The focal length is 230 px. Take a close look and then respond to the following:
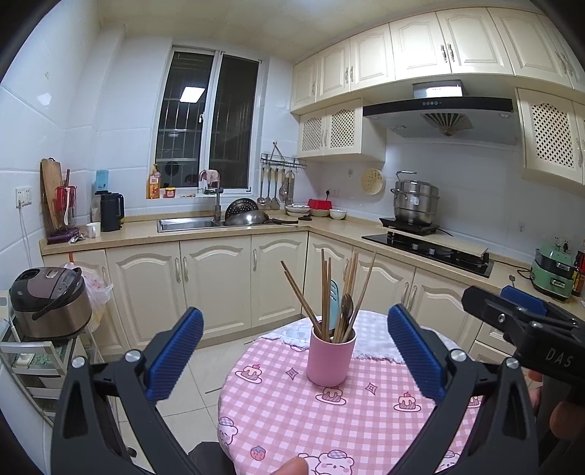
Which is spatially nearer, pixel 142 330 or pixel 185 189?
pixel 142 330

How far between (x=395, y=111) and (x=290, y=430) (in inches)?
53.82

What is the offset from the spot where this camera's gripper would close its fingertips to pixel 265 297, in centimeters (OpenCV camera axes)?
(-20.3, 32.7, 138.1)

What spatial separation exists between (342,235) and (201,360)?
118.9cm

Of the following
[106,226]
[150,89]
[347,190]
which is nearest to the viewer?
[106,226]

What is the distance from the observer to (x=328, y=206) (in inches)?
81.79

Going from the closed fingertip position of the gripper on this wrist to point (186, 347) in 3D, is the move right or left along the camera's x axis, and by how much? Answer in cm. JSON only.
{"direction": "left", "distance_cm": 5.1}

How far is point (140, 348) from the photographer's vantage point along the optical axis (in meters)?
1.047

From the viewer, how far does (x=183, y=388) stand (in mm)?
952

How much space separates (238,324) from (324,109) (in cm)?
181.7

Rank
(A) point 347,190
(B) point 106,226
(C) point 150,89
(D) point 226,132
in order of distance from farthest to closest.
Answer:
(A) point 347,190 → (D) point 226,132 → (C) point 150,89 → (B) point 106,226

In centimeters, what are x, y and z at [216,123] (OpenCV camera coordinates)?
(-65.7, -101.9, 162.3)

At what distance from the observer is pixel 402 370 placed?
1.280 ft

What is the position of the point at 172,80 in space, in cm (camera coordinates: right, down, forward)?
(-100.7, -134.7, 126.7)

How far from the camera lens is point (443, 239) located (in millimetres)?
1063

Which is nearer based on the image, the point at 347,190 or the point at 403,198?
the point at 403,198

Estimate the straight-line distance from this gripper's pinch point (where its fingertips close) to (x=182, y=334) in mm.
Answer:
67

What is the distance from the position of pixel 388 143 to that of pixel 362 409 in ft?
5.832

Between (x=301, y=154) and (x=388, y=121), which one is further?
(x=301, y=154)

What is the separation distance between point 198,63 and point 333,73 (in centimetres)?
116.0

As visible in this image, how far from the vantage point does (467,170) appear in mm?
1093

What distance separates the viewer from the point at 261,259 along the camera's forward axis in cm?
141.4

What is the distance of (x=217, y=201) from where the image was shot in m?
1.583

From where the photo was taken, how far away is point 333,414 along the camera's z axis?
0.970 ft

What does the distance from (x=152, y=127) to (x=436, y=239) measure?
200.7 cm

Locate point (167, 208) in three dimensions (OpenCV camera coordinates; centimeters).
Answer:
(-97.3, -27.5, 150.7)

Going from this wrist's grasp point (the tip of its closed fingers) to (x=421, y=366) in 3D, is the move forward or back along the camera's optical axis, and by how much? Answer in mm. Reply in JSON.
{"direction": "back", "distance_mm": 58}
